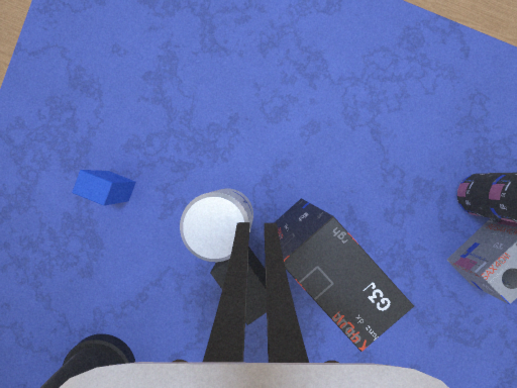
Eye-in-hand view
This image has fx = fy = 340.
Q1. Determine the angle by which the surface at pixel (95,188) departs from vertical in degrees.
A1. 90

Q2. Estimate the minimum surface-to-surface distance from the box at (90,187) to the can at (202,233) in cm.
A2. 9.2

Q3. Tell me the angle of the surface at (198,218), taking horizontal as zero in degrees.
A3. 0

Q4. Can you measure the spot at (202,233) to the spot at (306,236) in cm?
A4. 11.5

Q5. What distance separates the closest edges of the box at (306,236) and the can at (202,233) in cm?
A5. 2.6

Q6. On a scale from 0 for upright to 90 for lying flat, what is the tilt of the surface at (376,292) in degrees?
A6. 90

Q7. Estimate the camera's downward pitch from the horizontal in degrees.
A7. 87

